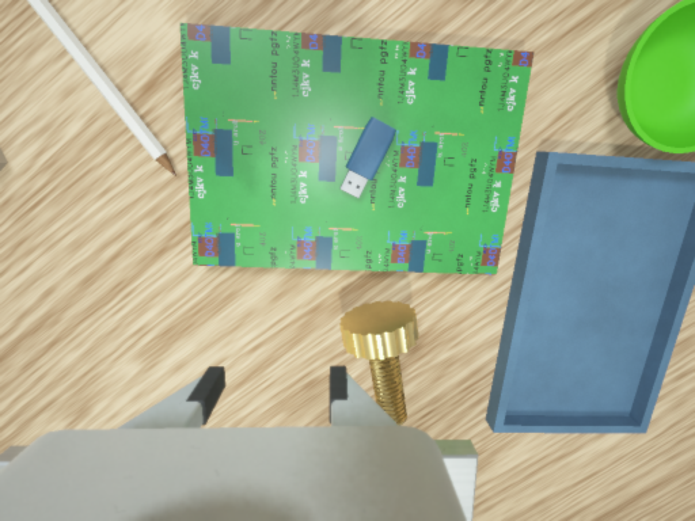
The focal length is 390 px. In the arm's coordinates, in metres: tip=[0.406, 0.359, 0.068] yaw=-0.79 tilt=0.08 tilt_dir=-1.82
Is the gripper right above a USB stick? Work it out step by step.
USB stick: at (367, 156)
Where the gripper would land: (296, 269)
Offset right in the image: about 0.042 m
Offset up in the image: about 0.072 m
Image right, in the arm's axes = (cos(yaw), sin(yaw)) = (cos(-0.79), sin(-0.79)) = (0.704, -0.710)
Image up, in the arm's axes = (-sin(yaw), cos(yaw)) = (0.710, 0.704)
Move = offset right * image right + offset up * image up = 0.042 * (0.704, -0.710) + 0.072 * (0.710, 0.704) = (0.081, 0.021) m
Goal = tip + move = (0.406, 0.359) + (0.081, 0.021) = (0.487, 0.380) m
Distance to move = sqrt(0.081^2 + 0.021^2) = 0.084 m
Lined up (within 0.02 m)? 0.084 >= 0.02, so no
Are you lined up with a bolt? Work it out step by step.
Bolt: at (380, 341)
Where the gripper would land: (296, 269)
Offset right in the image: about 0.048 m
Offset up in the image: about -0.028 m
Image right, in the arm's axes = (cos(yaw), sin(yaw)) = (cos(-0.79), sin(-0.79)) = (0.704, -0.710)
Image up, in the arm's axes = (-sin(yaw), cos(yaw)) = (0.710, 0.704)
Move = offset right * image right + offset up * image up = 0.048 * (0.704, -0.710) + (-0.028) * (0.710, 0.704) = (0.014, -0.054) m
Goal = tip + move = (0.406, 0.359) + (0.014, -0.054) = (0.420, 0.305) m
Distance to move = sqrt(0.014^2 + (-0.054)^2) = 0.056 m
Lined up (within 0.02 m)? 0.056 >= 0.02, so no
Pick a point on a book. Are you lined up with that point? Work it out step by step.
Book: at (307, 130)
Where the gripper would land: (296, 269)
Offset right in the image: about 0.009 m
Offset up in the image: about 0.086 m
Image right, in the arm's axes = (cos(yaw), sin(yaw)) = (cos(-0.79), sin(-0.79)) = (0.704, -0.710)
Image up, in the arm's axes = (-sin(yaw), cos(yaw)) = (0.710, 0.704)
Move = offset right * image right + offset up * image up = 0.009 * (0.704, -0.710) + 0.086 * (0.710, 0.704) = (0.067, 0.054) m
Goal = tip + move = (0.406, 0.359) + (0.067, 0.054) = (0.473, 0.413) m
Distance to move = sqrt(0.067^2 + 0.054^2) = 0.086 m
Lined up (within 0.02 m)? 0.086 >= 0.02, so no
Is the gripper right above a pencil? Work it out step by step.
Pencil: at (101, 82)
Where the gripper would land: (296, 269)
Offset right in the image: about -0.101 m
Offset up in the image: about 0.110 m
Image right, in the arm's axes = (cos(yaw), sin(yaw)) = (cos(-0.79), sin(-0.79)) = (0.704, -0.710)
Image up, in the arm's axes = (-sin(yaw), cos(yaw)) = (0.710, 0.704)
Move = offset right * image right + offset up * image up = -0.101 * (0.704, -0.710) + 0.110 * (0.710, 0.704) = (0.007, 0.149) m
Goal = tip + move = (0.406, 0.359) + (0.007, 0.149) = (0.413, 0.508) m
Distance to move = sqrt(0.007^2 + 0.149^2) = 0.149 m
Lined up (within 0.02 m)? 0.149 >= 0.02, so no
